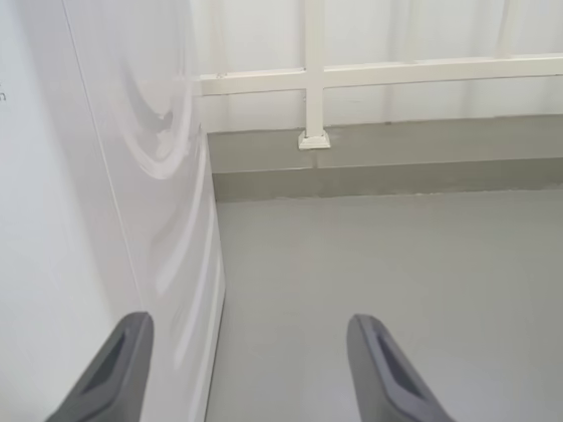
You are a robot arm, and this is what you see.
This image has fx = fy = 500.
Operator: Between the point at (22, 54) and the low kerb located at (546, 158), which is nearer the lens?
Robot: point at (22, 54)
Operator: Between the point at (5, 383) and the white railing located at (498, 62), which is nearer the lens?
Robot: point at (5, 383)
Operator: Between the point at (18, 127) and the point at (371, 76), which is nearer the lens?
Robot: point at (18, 127)
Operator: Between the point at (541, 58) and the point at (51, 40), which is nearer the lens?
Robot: point at (51, 40)
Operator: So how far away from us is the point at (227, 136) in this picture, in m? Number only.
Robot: 1.206
